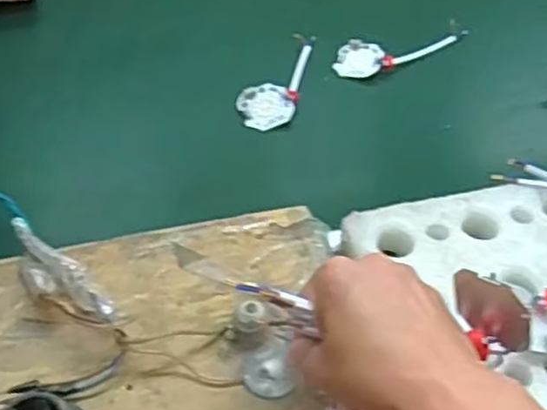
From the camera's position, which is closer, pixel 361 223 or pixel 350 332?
pixel 350 332

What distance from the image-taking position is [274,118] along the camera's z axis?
2.164ft

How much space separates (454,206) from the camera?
1.752 ft

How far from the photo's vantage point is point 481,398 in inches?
12.01

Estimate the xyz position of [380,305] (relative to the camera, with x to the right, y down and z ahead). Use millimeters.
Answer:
(54, 51, 345)

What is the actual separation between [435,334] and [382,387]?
0.132ft

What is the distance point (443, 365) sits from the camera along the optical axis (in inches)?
12.61

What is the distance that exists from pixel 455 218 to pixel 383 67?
0.25 meters

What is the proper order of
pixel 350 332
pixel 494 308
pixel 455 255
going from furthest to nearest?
pixel 455 255
pixel 494 308
pixel 350 332

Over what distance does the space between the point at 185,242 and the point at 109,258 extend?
5.7cm

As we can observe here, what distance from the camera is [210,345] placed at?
45.9cm

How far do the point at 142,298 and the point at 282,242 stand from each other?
0.11m

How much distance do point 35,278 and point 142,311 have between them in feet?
0.25

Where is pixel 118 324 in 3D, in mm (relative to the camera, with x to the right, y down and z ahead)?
(-104, 80, 456)

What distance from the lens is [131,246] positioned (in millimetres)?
514

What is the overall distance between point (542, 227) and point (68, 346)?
35.4 centimetres

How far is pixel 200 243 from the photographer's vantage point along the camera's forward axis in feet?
1.70

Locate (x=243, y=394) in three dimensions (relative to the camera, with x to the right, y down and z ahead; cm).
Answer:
(-1.9, 12.1, 43.3)

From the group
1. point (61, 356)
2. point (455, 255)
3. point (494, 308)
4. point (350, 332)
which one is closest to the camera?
point (350, 332)

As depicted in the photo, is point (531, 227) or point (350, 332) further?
point (531, 227)

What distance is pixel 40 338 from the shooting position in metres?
0.46

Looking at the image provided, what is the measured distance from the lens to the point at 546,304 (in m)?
0.46
